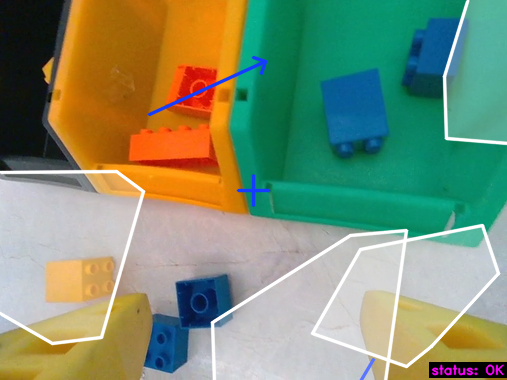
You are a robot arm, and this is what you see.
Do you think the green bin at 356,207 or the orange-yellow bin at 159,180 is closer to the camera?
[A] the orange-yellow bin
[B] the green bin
[B] the green bin
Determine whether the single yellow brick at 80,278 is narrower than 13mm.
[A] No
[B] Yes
[A] No
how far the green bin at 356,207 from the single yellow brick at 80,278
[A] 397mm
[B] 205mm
[B] 205mm
